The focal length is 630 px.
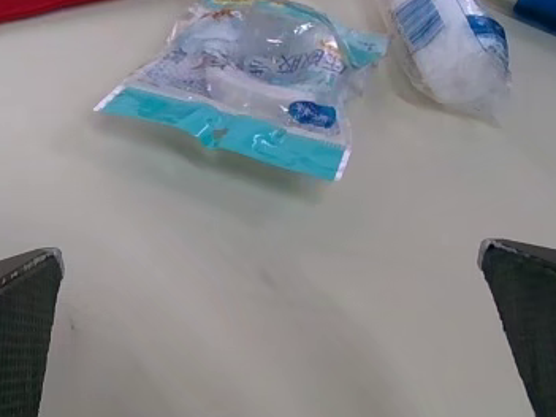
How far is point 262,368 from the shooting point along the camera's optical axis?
0.464ft

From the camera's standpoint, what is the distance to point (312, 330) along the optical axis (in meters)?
0.151

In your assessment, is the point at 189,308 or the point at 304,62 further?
the point at 304,62

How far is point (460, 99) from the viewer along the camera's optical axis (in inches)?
8.44

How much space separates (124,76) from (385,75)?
9.0 cm

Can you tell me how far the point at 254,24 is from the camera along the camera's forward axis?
0.208 metres

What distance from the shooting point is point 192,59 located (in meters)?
0.192

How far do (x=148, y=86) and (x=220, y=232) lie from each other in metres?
0.048

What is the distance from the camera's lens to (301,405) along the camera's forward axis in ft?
0.453

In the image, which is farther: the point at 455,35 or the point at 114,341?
the point at 455,35

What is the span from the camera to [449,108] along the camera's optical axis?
216 mm

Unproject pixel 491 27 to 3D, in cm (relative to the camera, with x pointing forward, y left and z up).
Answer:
(20.9, -6.9, 5.8)

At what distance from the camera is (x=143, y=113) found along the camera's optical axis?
6.62 inches

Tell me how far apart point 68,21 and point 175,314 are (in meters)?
0.114

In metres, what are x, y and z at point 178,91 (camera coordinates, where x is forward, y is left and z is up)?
(0.177, 0.029, 0.033)

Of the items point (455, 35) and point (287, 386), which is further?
point (455, 35)

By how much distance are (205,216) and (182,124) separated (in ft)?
0.084

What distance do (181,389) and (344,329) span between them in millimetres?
43

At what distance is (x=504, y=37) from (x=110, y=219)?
14.1 centimetres

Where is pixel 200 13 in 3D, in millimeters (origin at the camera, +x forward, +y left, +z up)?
(210, 26, 66)

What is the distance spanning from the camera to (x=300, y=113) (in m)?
0.182
